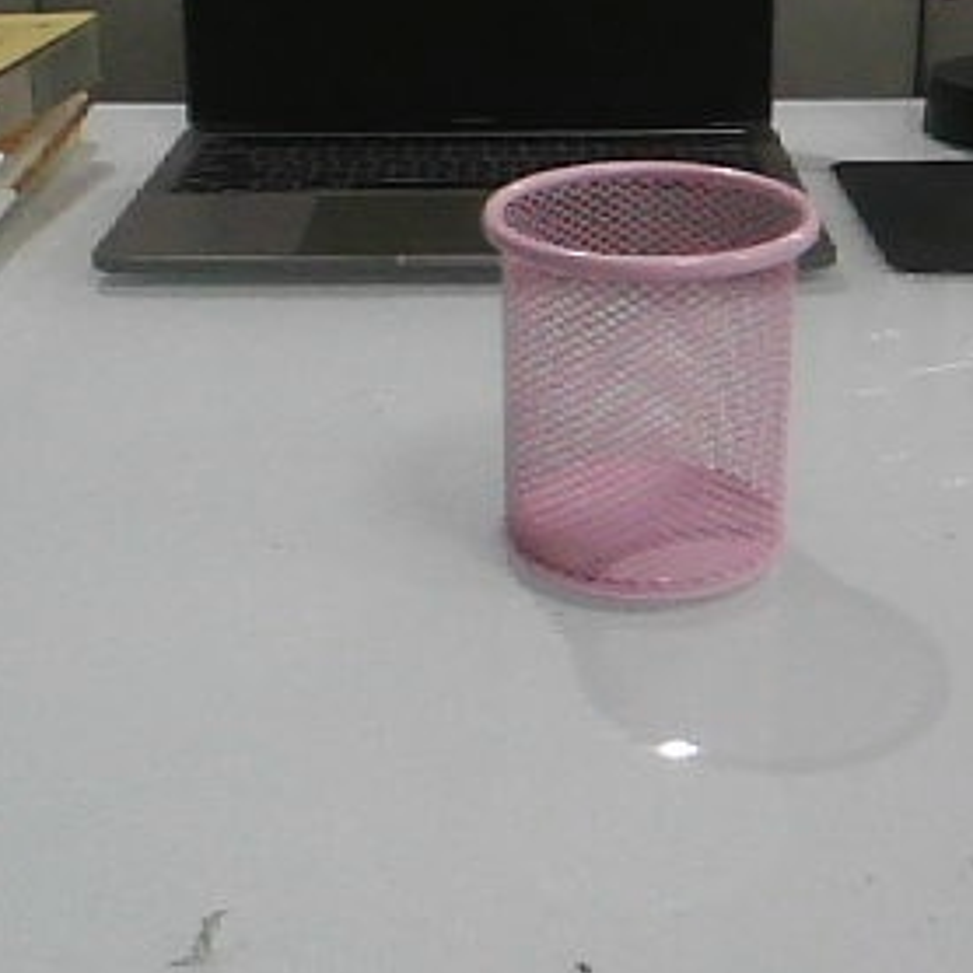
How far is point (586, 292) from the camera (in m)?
0.43
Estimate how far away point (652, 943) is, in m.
0.35
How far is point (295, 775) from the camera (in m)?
0.40
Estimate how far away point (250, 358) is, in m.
0.63
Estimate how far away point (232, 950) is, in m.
0.34
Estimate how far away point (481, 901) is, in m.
0.36
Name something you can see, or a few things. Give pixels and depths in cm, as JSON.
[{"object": "pink mesh pen holder", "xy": [649, 306], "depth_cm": 42.7}]
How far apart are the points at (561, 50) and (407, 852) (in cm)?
58.2
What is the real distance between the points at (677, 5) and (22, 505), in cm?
47.9
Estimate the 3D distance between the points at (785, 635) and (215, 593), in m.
0.16
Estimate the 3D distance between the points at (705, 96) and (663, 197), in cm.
39.9
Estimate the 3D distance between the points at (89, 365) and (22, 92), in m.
0.21
